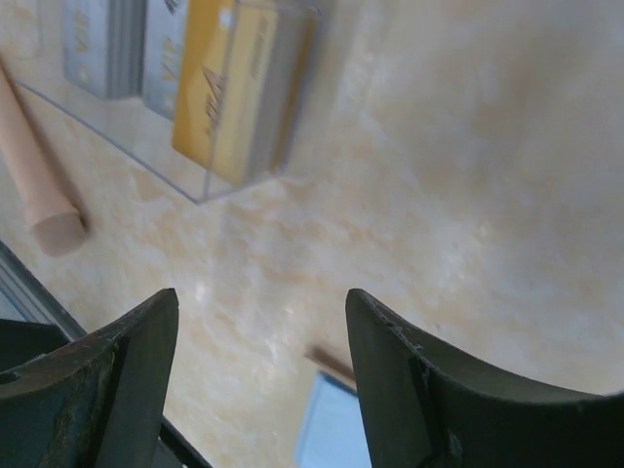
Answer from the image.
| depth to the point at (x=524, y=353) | 197 millimetres. |
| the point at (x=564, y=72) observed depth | 160 millimetres. |
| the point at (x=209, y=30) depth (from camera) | 196 millimetres. |
